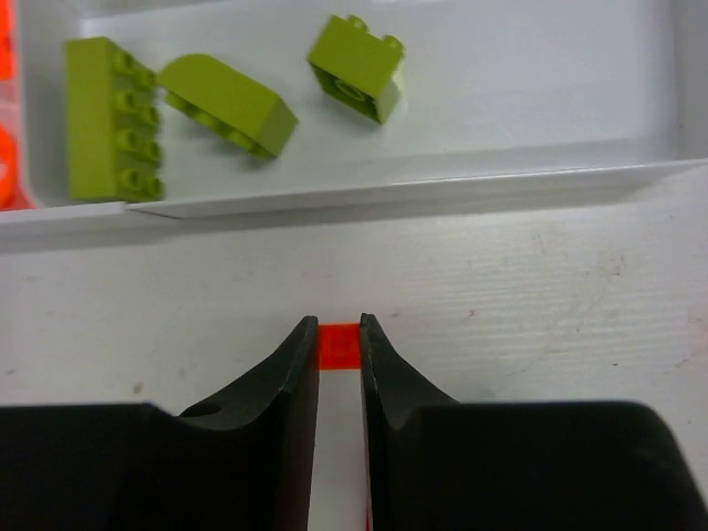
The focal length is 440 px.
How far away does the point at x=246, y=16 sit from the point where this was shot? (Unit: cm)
19.4
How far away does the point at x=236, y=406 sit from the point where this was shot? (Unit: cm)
7.5
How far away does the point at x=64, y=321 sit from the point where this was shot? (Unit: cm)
21.3
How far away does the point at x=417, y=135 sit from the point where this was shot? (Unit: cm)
18.7
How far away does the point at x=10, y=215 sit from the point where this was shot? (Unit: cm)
16.8
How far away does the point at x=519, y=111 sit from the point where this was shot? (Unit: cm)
18.1
